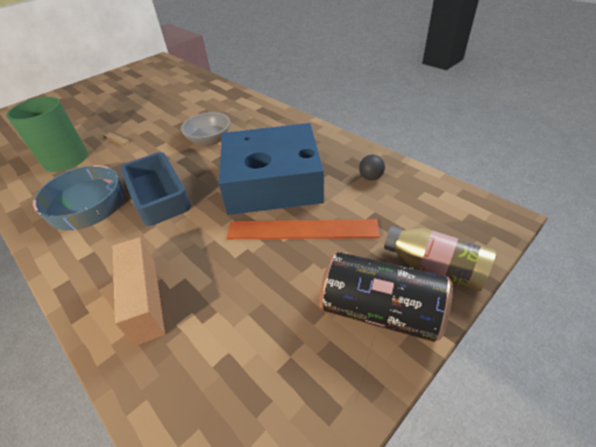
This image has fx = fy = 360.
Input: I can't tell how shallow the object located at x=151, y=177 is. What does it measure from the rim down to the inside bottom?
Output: 28 mm
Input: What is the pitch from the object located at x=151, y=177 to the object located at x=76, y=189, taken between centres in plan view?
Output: 113 mm
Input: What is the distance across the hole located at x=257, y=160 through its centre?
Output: 39 mm
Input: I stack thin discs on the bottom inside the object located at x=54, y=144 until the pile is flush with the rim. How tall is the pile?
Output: 98 mm
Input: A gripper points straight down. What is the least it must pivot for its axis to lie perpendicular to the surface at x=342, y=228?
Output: 0 deg
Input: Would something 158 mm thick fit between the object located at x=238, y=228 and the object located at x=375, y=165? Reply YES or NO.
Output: NO
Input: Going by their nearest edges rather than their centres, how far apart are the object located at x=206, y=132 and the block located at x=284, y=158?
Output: 57 mm
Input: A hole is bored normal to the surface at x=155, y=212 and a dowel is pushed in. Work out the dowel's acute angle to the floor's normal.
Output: 90 deg
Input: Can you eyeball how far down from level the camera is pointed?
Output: 45 deg
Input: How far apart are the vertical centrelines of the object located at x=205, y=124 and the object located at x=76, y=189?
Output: 242 mm
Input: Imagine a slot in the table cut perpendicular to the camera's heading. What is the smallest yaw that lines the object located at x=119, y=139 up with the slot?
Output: 34 deg
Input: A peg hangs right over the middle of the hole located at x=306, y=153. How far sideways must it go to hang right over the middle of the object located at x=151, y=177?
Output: 236 mm
